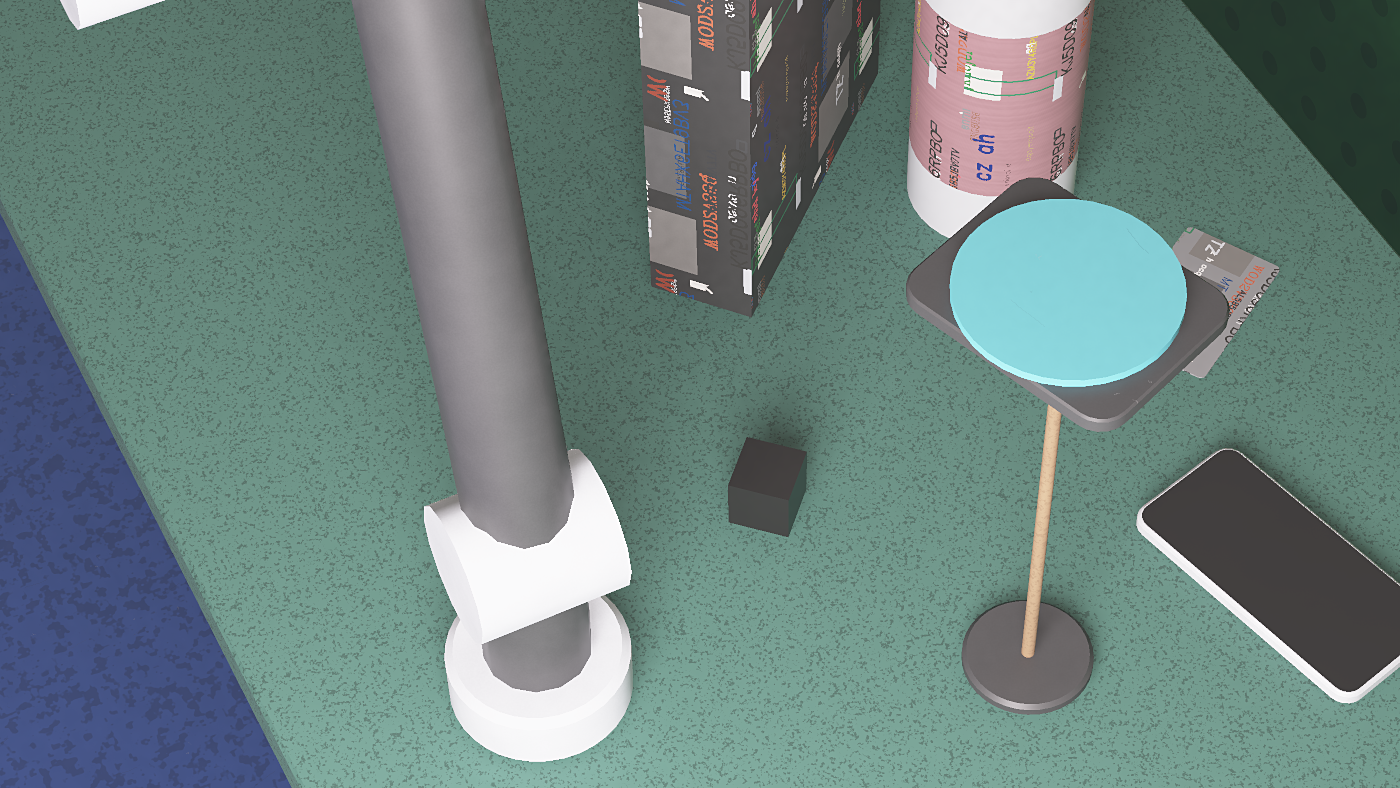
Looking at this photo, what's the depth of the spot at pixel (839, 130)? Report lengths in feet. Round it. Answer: 6
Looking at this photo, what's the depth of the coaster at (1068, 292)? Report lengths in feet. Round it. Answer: 4
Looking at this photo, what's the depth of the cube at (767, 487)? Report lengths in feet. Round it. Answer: 5
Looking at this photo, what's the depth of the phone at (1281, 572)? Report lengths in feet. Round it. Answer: 5
